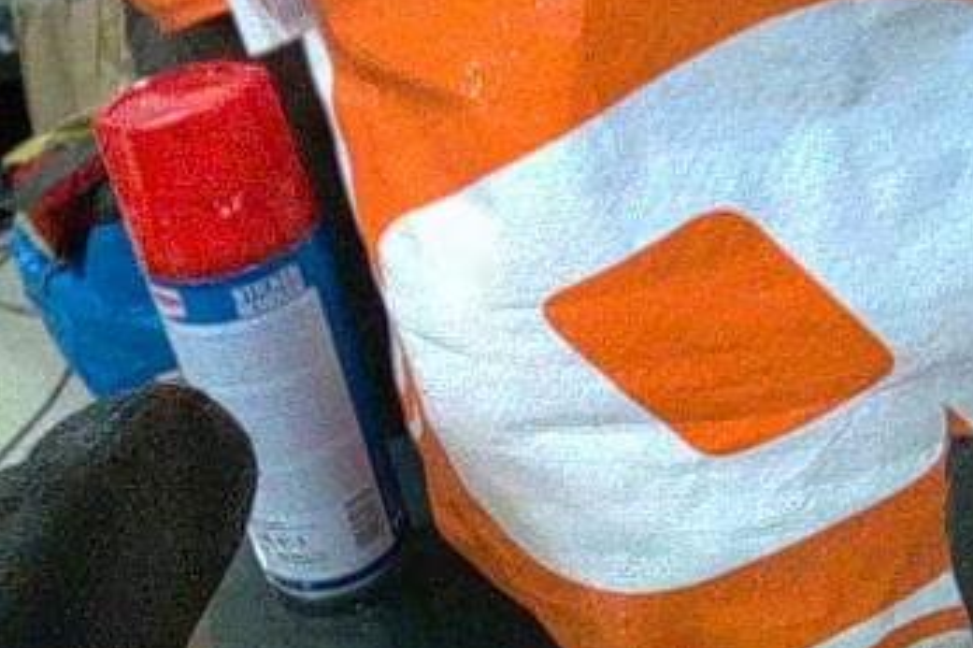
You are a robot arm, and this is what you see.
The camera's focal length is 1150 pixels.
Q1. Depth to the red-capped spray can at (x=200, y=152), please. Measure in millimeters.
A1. I'd estimate 340 millimeters.

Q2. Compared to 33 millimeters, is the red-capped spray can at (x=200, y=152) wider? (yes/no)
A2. Yes

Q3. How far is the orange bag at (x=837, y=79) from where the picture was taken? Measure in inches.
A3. The depth is 9.1 inches.

